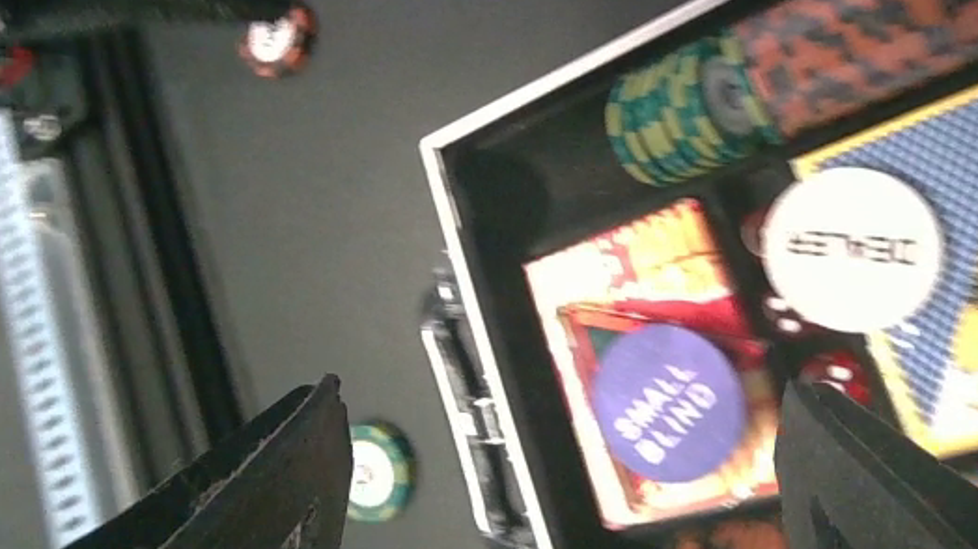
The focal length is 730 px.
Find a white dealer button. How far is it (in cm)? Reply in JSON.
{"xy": [853, 247], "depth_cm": 20.7}
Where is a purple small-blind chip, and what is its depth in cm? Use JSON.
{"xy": [676, 400], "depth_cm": 21.5}
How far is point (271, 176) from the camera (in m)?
0.35
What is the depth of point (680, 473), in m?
0.21
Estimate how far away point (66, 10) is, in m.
0.17
